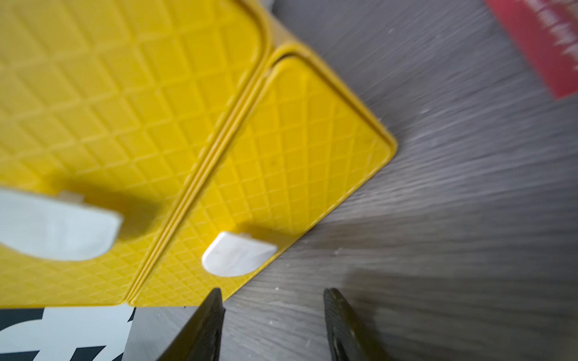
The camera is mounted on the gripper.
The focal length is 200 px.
the point at (x=362, y=319) z distance from camera (inches) ... 3
depth reading for the point at (x=371, y=22) (inches) ... 5
the point at (x=465, y=257) camera distance (inches) ... 3
the point at (x=299, y=162) depth (from camera) (inches) ... 3
